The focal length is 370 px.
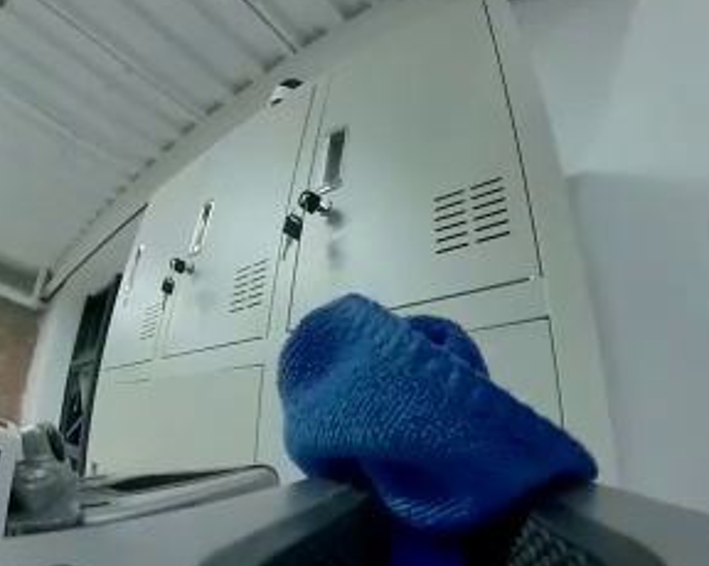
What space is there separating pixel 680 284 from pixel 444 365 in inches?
27.44

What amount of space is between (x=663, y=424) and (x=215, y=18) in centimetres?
210.9

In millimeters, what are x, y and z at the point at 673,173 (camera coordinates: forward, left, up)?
(562, -631, 231)

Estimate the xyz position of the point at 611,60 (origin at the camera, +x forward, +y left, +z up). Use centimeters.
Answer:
(73.8, -64.4, 60.0)

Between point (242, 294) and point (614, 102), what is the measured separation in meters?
0.899

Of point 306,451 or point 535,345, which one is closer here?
point 306,451

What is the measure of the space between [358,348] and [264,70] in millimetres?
2026

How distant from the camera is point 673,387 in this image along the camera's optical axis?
0.457 metres

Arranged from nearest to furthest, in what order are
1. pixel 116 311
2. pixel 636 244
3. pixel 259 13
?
pixel 636 244, pixel 116 311, pixel 259 13

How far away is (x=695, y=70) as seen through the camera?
58.0 cm

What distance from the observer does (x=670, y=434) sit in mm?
436

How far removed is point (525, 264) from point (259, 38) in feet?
5.995

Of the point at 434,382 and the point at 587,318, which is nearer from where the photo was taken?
the point at 434,382

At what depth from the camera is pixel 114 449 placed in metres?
0.591

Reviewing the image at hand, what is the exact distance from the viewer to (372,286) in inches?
13.42

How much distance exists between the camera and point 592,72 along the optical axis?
30.06 inches

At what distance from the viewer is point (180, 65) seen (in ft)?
5.697

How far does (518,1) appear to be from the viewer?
3.436 feet

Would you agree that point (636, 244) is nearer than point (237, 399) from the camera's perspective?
No

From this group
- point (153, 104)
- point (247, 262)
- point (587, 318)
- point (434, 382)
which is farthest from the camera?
point (153, 104)

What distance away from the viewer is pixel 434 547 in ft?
0.264

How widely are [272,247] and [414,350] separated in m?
0.412

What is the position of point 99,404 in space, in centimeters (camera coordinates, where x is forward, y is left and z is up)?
(70.1, 53.0, -24.1)
